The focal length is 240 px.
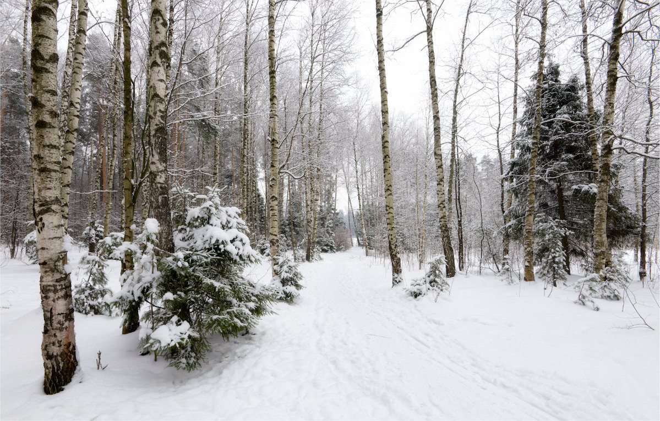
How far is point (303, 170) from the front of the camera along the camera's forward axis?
13.8m

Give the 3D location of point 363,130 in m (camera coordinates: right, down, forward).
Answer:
(2.78, -6.61, 20.11)

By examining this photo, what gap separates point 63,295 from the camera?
2459 mm

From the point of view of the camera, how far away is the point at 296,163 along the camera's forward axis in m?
12.4

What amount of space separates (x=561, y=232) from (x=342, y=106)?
12.1 meters

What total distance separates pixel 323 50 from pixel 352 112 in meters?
7.55

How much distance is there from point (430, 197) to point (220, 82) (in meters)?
19.0

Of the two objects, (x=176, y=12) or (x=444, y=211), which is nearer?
(x=176, y=12)

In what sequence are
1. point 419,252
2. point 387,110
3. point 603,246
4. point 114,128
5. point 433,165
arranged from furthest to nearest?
point 433,165
point 419,252
point 114,128
point 387,110
point 603,246

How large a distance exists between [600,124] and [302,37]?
11.7m

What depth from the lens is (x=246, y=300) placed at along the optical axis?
3.58 m

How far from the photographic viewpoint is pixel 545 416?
2141 millimetres

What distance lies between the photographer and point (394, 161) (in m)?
21.1

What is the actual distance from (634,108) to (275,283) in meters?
12.1

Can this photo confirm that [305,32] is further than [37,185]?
Yes

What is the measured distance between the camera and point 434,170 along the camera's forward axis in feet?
58.4

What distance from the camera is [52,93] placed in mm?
2414

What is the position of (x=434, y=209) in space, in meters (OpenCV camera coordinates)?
(9.55, -0.05, 22.16)

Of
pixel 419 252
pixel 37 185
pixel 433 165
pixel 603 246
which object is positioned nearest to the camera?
pixel 37 185

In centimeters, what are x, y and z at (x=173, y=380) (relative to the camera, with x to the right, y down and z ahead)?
(-183, 198, 283)

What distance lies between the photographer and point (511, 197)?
1036 cm

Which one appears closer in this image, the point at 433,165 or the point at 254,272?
the point at 254,272

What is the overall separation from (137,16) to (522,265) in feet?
54.3
